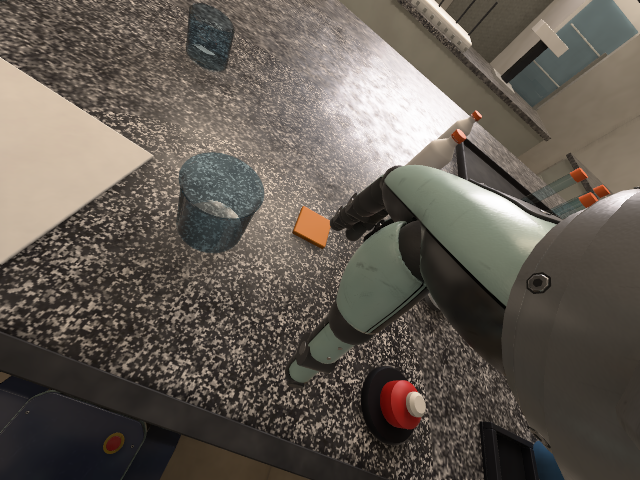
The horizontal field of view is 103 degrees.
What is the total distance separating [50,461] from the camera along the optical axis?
660 mm

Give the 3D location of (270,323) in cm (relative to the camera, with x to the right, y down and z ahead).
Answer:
(-8.2, 13.8, 42.4)

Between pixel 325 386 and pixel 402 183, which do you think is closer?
pixel 402 183

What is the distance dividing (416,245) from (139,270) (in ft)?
1.337

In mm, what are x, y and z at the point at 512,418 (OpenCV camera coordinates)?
(446, 414, 595)

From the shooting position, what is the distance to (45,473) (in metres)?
0.648

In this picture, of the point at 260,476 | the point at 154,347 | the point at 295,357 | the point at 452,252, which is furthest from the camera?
the point at 260,476

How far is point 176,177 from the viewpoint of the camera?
1.509 feet

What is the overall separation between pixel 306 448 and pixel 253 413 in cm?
8.8

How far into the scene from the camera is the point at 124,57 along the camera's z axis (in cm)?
52.3

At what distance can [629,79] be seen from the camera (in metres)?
3.576

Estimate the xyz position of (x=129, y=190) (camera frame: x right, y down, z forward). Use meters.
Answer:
(-0.304, -0.079, 0.410)

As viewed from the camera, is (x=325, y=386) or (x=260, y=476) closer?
(x=325, y=386)

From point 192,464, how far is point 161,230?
99.6cm

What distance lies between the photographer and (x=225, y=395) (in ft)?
1.149

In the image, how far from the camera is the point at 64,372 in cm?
27.8

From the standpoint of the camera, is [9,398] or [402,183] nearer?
[402,183]

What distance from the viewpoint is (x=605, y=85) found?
3689 mm

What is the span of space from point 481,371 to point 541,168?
5804 mm

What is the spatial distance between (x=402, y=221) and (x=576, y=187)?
4025mm

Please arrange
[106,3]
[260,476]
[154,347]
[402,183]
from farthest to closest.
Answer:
[260,476] → [106,3] → [154,347] → [402,183]

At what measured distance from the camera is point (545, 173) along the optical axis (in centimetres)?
332.8

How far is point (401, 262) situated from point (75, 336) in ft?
1.314
